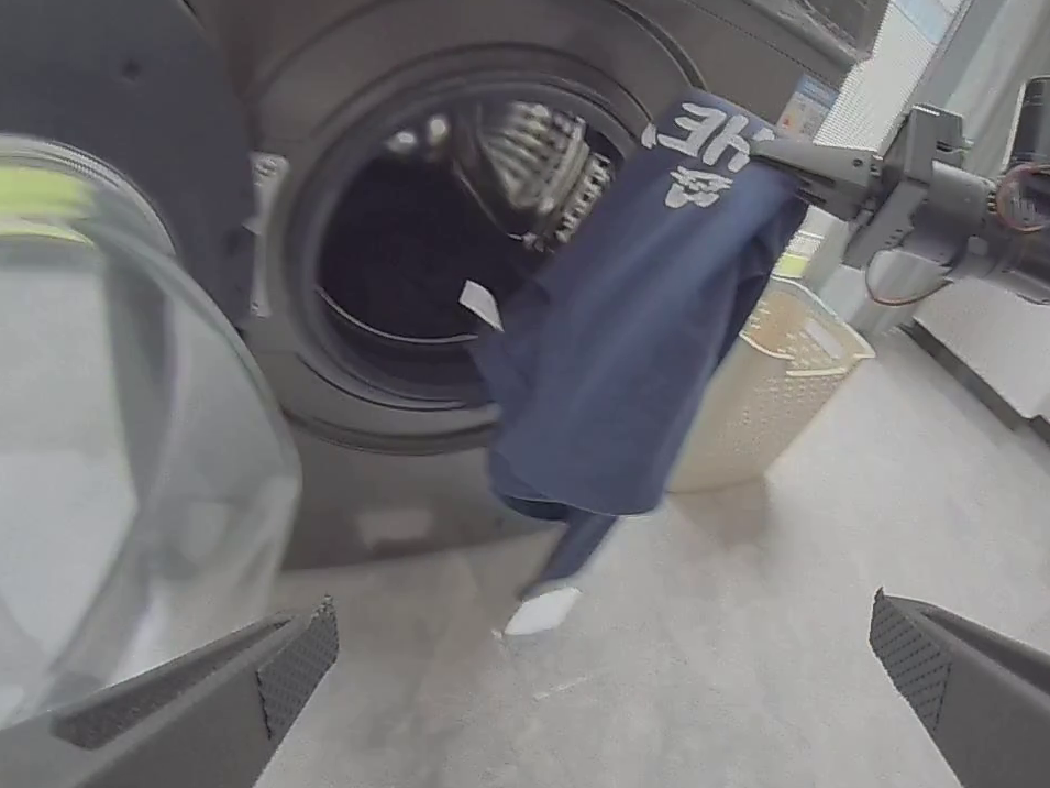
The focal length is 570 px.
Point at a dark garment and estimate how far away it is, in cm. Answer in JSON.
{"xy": [604, 360], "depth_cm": 31.5}
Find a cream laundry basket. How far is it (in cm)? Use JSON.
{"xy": [750, 425], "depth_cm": 95.2}
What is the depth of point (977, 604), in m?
1.07
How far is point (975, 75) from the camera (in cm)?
160.9
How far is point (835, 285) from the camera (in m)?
2.06
